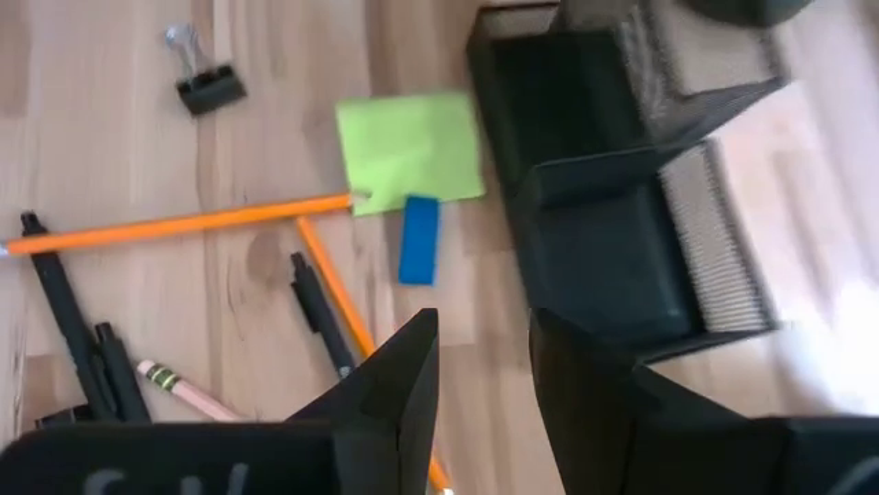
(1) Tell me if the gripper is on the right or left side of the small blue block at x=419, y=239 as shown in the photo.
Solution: right
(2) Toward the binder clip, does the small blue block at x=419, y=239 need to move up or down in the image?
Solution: up
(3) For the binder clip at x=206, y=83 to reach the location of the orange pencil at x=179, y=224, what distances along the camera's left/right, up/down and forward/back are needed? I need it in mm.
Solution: left: 2 / down: 79 / back: 21
